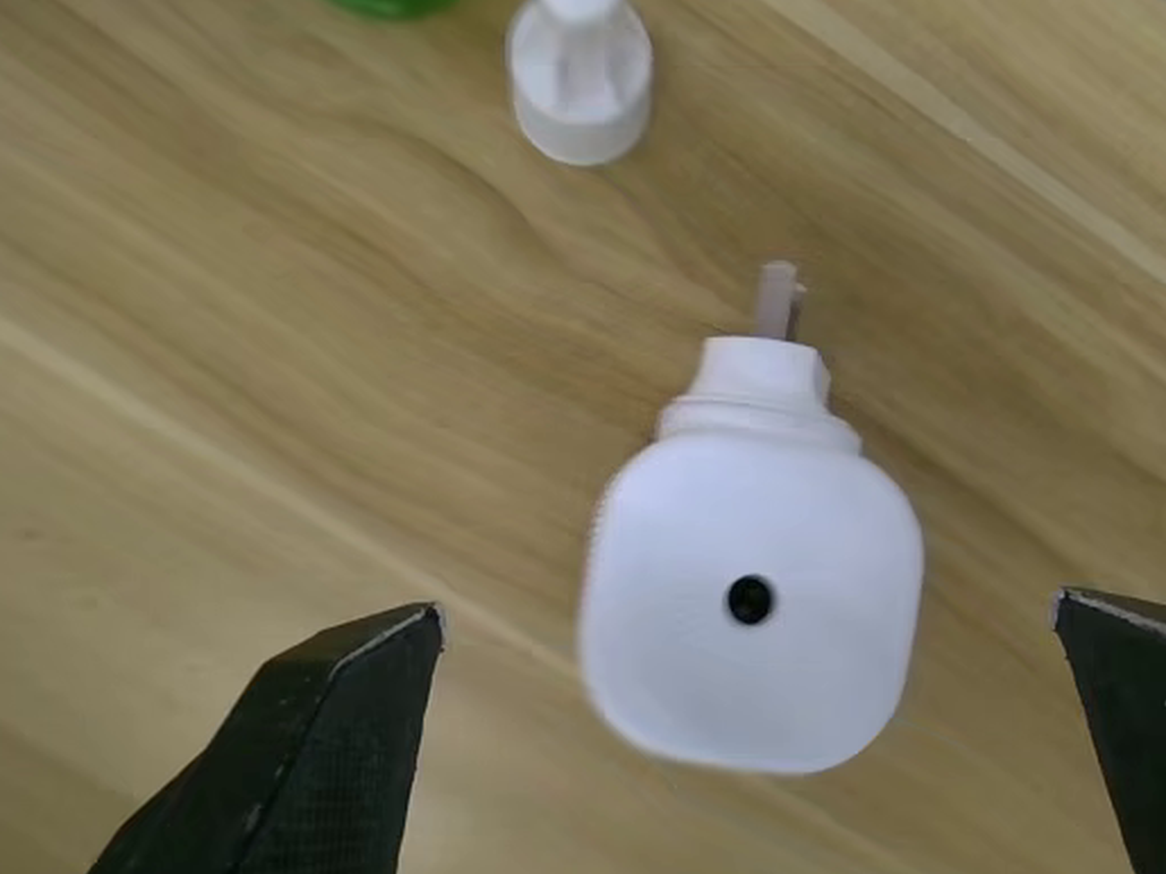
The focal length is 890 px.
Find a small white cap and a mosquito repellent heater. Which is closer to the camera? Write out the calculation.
Small white cap: pixel (580, 78), depth ≈ 16.3 cm
Mosquito repellent heater: pixel (750, 596), depth ≈ 12.6 cm
Compare the depths: 12.6 < 16.3
Answer: mosquito repellent heater
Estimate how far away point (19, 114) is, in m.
0.17
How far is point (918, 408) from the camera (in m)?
0.19
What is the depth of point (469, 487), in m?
0.18
